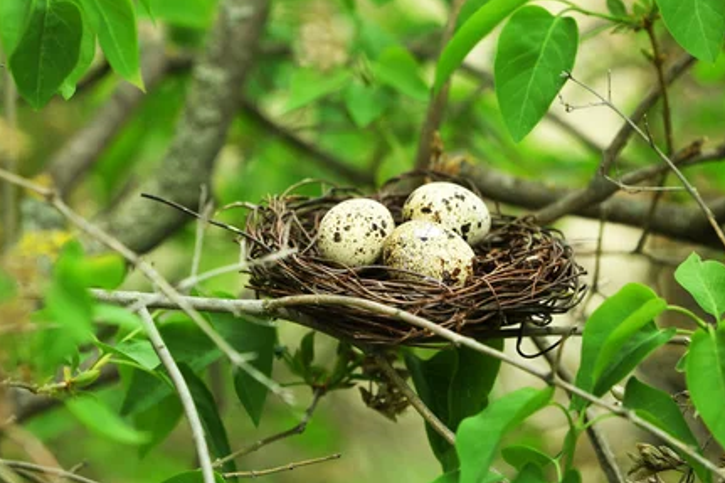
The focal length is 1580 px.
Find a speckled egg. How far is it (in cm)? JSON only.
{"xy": [429, 253], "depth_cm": 58.6}
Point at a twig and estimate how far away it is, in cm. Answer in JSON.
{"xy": [110, 244], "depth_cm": 43.8}
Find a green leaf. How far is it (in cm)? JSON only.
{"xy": [722, 384], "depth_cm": 46.6}
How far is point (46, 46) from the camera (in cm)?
50.5
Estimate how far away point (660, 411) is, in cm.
49.5
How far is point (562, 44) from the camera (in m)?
0.557
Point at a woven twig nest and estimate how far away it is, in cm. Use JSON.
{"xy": [466, 310], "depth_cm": 53.3}
